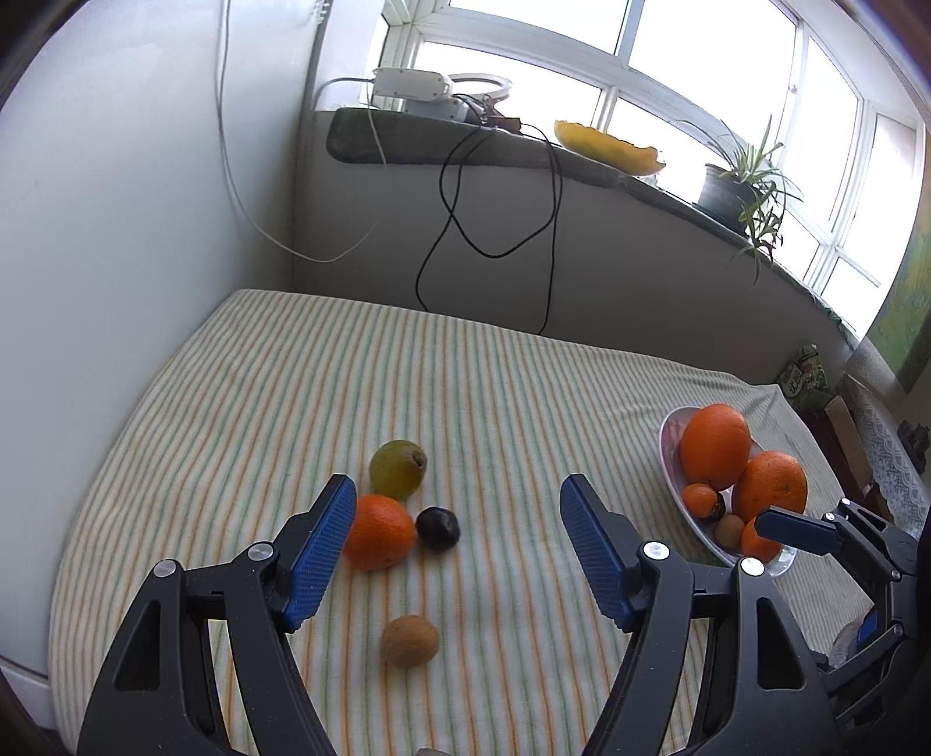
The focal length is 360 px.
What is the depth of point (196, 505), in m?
0.16
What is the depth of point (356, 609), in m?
0.14
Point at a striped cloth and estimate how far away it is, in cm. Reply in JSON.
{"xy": [285, 392], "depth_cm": 23.8}
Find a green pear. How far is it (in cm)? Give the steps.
Pixel: (399, 466)
Edges: (371, 460), (423, 476)
Span in the image = sqrt((423 - 371)**2 + (476 - 460)**2) = 54 px
Physical span ~ 3.0 cm
Distance = focal length * physical span / span in the image = 360 * 3.0 / 54 = 20.0 cm
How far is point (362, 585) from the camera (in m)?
0.15
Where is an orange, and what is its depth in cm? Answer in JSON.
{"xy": [383, 534], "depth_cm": 15.2}
